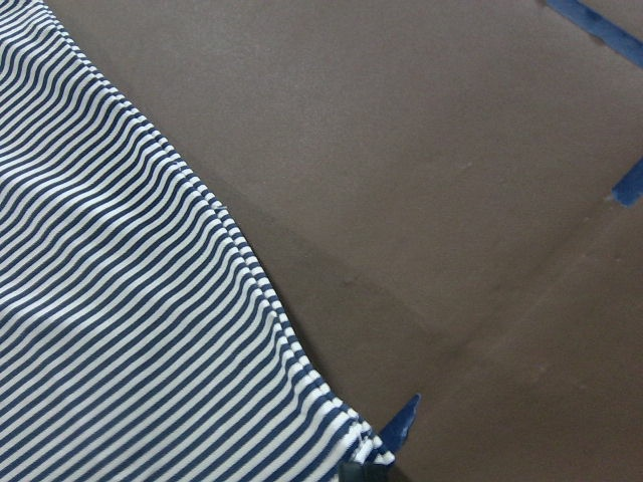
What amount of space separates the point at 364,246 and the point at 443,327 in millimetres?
50

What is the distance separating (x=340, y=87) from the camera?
0.231 m

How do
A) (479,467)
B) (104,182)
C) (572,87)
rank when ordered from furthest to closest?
(104,182) → (572,87) → (479,467)

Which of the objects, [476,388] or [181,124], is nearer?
[476,388]

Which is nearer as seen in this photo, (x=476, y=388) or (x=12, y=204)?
(x=476, y=388)

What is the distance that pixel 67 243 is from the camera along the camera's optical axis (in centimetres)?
23.4

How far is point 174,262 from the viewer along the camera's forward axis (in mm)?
222

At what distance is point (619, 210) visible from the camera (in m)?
0.196

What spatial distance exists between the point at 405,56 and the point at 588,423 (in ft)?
0.591

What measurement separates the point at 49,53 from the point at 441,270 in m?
0.243

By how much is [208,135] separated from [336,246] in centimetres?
9.0

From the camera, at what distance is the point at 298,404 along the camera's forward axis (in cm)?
18.5

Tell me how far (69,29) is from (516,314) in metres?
0.287

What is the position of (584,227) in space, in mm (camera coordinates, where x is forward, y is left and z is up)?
(197, -111, 5)

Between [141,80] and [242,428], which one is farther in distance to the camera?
[141,80]

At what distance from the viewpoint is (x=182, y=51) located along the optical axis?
0.253 m

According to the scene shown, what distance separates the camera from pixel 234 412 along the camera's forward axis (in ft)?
0.642

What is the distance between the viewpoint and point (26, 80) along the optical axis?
262mm

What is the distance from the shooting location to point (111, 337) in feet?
0.719

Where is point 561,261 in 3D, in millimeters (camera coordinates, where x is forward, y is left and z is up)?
(196, -100, -9)

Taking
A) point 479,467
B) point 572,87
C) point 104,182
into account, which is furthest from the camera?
point 104,182

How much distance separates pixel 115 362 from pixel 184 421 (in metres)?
0.045

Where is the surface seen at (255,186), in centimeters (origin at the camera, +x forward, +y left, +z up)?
(22.9, 3.3, 2.6)
